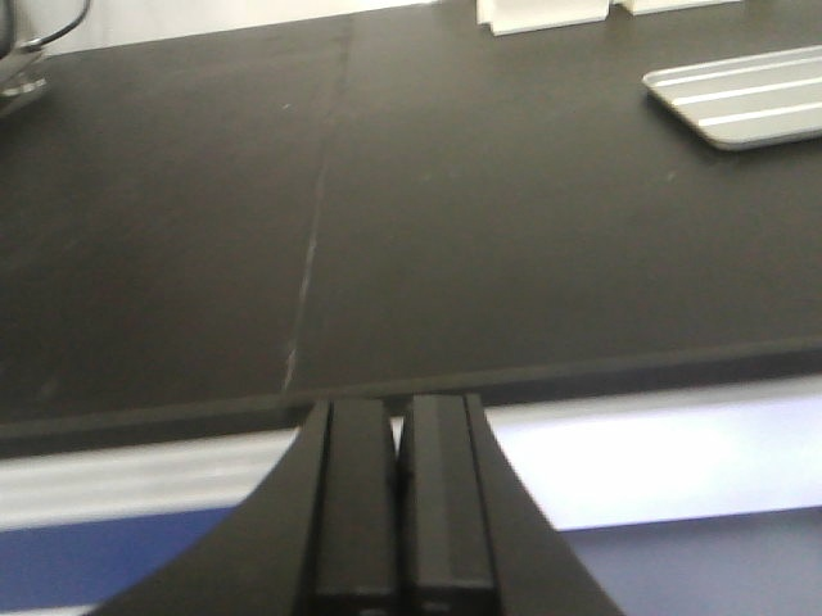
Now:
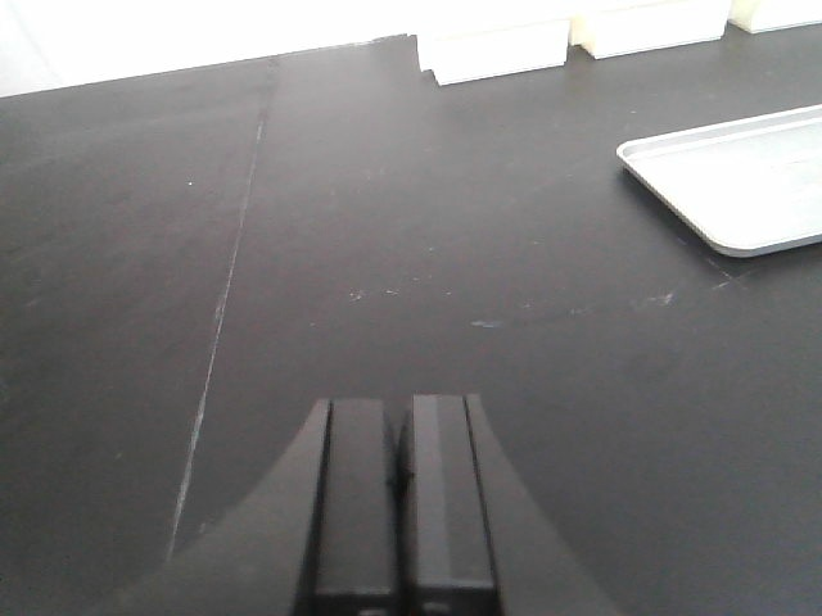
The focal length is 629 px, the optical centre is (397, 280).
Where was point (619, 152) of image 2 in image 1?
[644, 79]
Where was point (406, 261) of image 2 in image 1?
[465, 155]
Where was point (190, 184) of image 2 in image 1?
[287, 106]
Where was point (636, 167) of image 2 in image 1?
[656, 90]
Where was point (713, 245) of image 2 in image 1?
[710, 141]
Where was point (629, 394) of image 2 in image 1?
[630, 231]
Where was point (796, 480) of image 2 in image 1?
[743, 276]
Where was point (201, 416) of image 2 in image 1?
[313, 244]
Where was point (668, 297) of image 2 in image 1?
[671, 175]
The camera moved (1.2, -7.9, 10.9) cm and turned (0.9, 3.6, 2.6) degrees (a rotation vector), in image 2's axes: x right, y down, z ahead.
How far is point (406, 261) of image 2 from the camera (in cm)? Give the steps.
Same point in image 1: (465, 155)
Lens distortion: small
With the camera's turn undone = (465, 155) rotated by (-0.9, -3.6, -2.6) degrees = (420, 164)
Disparity in y = 164 - 261 = -97 px
Pixels from centre = 164 - 280 = -116 px
Depth = (focal length · move down - pixels from centre · move ahead) / disparity = (629 · (-7.9) - (-116) · 10.9) / (-97) = (-4969.1 - (-1264.4)) / (-97) = -3704.7 / (-97) = 38.2 cm
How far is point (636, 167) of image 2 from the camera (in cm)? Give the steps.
Same point in image 1: (656, 90)
Lens distortion: small
With the camera's turn undone = (656, 90) rotated by (-0.9, -3.6, -2.6) degrees = (601, 95)
Disparity in y = 95 - 167 = -72 px
Pixels from centre = 95 - 280 = -185 px
Depth = (focal length · move down - pixels from centre · move ahead) / disparity = (629 · (-7.9) - (-185) · 10.9) / (-72) = (-4969.1 - (-2016.5)) / (-72) = -2952.6 / (-72) = 41.0 cm
